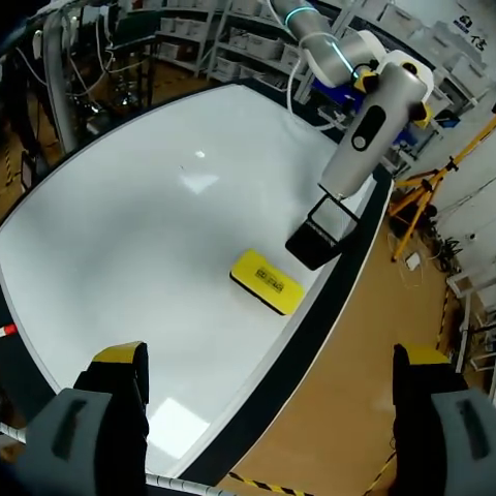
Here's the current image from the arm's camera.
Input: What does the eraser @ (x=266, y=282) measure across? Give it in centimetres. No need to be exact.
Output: Close to 5 centimetres.
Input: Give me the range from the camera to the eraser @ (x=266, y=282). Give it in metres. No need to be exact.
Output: 0.32 metres from the camera.
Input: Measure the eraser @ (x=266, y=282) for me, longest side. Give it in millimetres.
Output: 113 millimetres or so.
